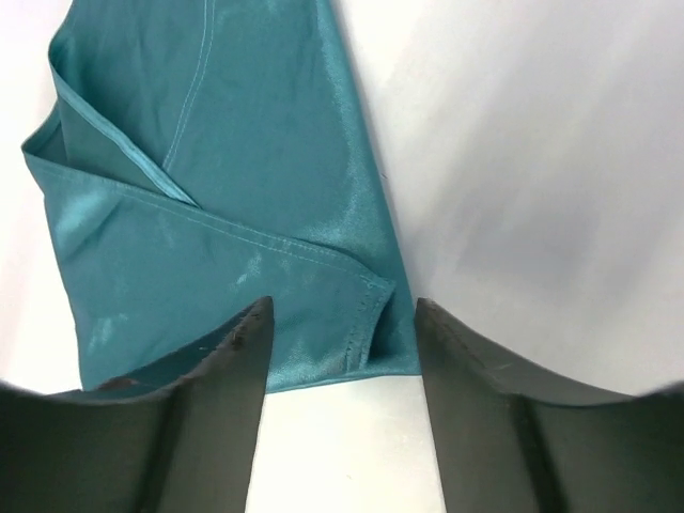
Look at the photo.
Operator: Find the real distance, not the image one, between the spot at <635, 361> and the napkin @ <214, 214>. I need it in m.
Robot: 0.199 m.
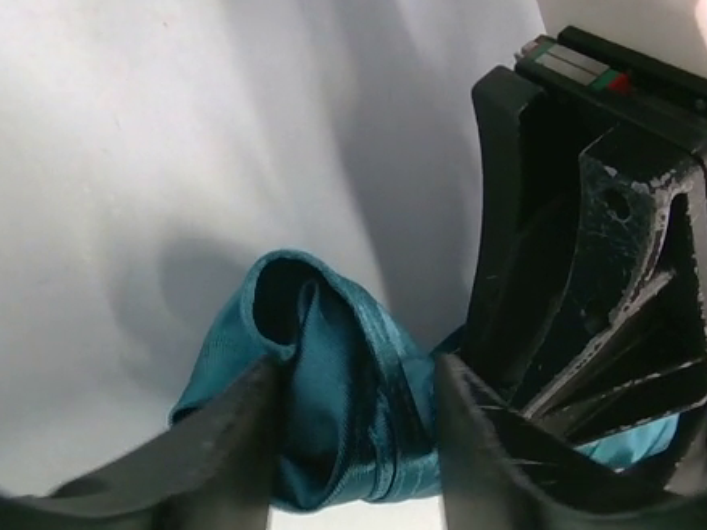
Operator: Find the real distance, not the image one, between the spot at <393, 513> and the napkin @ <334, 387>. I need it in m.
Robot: 0.094 m.
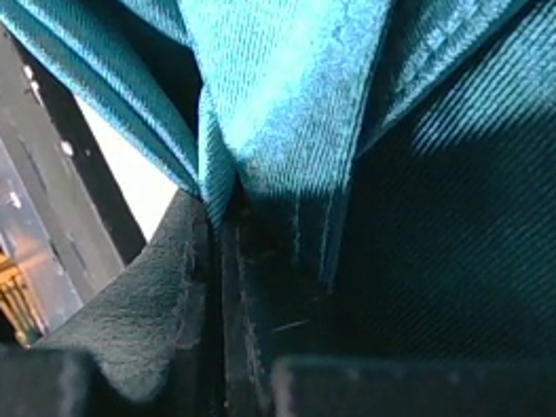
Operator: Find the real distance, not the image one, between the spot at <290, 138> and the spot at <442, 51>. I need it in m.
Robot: 0.025 m.
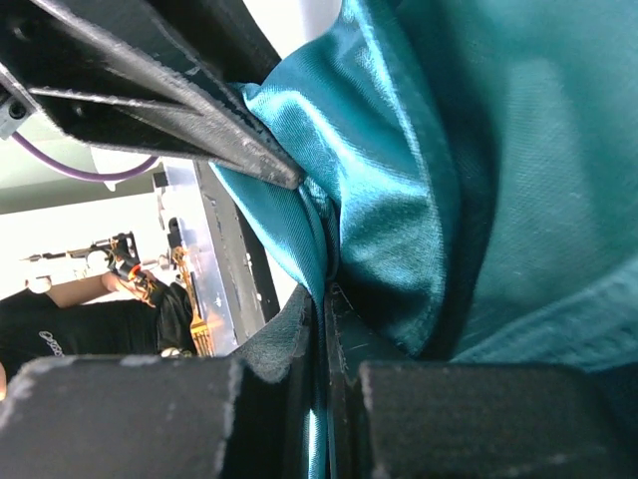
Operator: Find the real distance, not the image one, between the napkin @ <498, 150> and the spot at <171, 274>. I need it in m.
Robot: 1.035 m.
